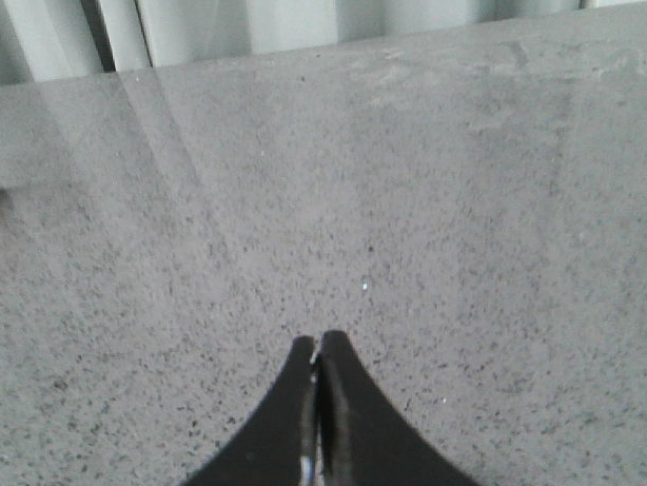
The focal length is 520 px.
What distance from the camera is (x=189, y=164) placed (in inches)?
16.18

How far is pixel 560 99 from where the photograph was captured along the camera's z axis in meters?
0.43

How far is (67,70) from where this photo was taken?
2.072ft

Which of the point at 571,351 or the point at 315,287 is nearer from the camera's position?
the point at 571,351

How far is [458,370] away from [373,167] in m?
0.19

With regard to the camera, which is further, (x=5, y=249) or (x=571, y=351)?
(x=5, y=249)

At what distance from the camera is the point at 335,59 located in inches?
23.09

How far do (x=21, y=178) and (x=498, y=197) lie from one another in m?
0.37

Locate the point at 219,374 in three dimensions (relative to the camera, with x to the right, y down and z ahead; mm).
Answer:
(-47, 60, 238)

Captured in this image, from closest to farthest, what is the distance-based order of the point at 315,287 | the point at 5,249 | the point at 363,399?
the point at 363,399
the point at 315,287
the point at 5,249

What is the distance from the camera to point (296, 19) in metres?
0.63

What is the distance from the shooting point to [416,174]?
1.188 feet

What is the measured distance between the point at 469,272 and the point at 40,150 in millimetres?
395

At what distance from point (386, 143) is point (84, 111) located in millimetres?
328

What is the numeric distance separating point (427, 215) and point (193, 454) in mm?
191

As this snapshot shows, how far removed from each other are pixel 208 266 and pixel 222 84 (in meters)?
0.32

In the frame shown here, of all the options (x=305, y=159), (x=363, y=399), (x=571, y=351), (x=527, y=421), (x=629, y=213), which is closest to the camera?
(x=363, y=399)

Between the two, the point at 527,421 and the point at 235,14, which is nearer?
the point at 527,421

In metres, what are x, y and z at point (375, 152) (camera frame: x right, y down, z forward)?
(0.040, -0.069, 0.395)

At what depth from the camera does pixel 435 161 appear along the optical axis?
0.37 metres

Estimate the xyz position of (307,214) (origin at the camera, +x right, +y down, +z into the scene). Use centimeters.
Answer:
(-1.1, -1.8, 33.5)

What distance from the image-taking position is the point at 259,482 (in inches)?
2.51

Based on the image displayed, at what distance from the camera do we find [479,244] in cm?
29.3
